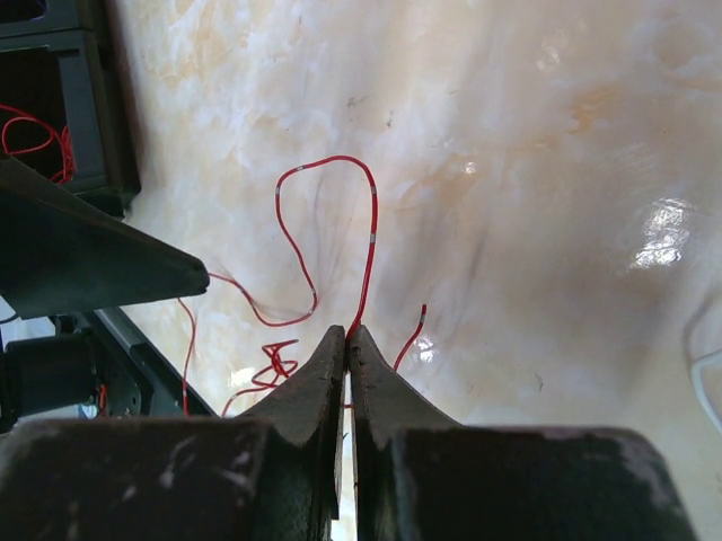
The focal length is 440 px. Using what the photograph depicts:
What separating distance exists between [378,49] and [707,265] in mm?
135

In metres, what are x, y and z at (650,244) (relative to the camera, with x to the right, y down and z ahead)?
(0.078, -0.008, 0.118)

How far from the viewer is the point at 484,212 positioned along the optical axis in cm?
14.9

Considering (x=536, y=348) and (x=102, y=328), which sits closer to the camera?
(x=536, y=348)

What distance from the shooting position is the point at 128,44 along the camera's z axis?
0.329 m

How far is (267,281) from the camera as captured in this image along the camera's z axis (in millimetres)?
232

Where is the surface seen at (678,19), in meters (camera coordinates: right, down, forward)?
(0.081, -0.065, 0.111)

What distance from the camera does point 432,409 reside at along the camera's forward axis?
0.081 m

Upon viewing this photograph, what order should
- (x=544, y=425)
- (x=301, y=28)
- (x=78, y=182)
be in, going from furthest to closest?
(x=78, y=182) > (x=301, y=28) > (x=544, y=425)

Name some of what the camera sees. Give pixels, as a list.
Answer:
- thin red cable (373, 219)

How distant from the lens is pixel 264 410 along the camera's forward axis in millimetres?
78

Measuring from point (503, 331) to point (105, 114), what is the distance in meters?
0.301

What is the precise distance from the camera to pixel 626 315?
12.3cm

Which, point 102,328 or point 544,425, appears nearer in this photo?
point 544,425

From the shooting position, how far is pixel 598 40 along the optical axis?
0.123 metres

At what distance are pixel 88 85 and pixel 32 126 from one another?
11.4 centimetres

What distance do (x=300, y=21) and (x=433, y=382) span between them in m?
0.171

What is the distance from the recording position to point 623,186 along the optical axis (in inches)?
4.78
